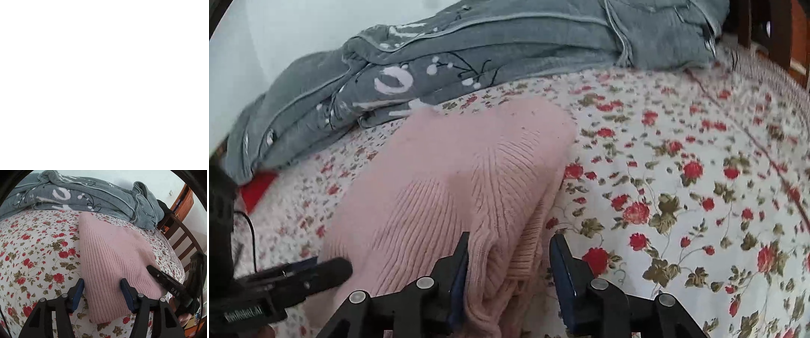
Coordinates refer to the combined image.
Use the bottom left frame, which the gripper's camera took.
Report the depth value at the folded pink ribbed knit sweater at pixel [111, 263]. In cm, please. 12.9 cm
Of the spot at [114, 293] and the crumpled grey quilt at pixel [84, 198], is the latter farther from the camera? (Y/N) Y
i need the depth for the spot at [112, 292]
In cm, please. 10.7 cm
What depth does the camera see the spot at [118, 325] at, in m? 0.108 m
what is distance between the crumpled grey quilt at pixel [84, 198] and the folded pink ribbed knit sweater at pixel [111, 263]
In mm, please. 359 mm
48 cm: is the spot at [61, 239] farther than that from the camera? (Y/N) N
